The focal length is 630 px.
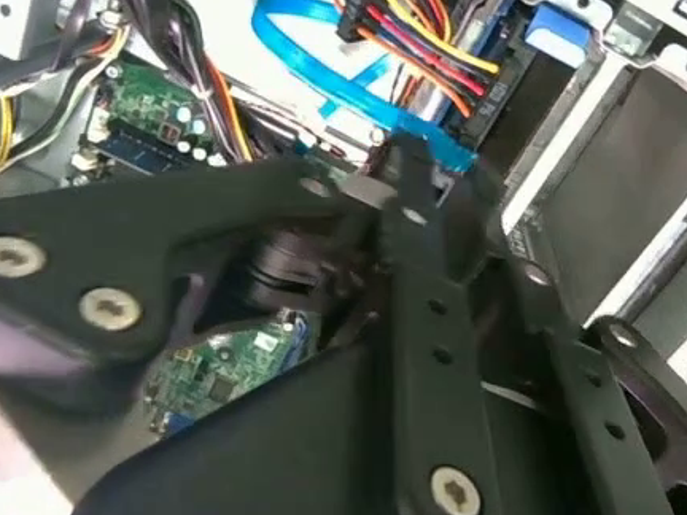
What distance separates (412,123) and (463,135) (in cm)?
1.5

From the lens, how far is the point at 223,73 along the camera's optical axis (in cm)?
34.8

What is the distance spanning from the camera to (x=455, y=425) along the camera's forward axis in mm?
71

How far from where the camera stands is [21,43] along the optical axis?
7.30 inches

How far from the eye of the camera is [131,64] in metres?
0.337

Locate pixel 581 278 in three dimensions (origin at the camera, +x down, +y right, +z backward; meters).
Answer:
(0.009, 0.101, -0.261)

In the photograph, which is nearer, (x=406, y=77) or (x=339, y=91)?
(x=339, y=91)

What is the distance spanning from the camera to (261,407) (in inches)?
2.84

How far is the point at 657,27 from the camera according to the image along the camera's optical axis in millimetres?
162

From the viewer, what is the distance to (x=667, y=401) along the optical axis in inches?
4.00

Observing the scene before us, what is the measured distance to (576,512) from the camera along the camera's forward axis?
73 mm

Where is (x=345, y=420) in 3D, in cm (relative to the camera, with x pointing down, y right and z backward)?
(1.9, 0.0, -7.5)

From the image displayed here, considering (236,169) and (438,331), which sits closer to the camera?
(438,331)

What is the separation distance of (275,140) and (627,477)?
245 mm

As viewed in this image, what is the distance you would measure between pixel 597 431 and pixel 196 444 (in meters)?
0.049

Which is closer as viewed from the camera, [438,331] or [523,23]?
[438,331]

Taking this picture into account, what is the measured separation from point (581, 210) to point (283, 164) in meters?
0.224

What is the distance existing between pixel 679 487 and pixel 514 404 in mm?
33

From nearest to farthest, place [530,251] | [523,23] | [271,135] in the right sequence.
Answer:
1. [523,23]
2. [271,135]
3. [530,251]

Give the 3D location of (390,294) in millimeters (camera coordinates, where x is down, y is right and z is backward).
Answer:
(5, 7, -92)

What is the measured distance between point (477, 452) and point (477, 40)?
141 millimetres

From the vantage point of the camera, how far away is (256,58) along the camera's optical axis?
0.341 meters

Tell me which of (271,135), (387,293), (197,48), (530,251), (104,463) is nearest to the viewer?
(104,463)
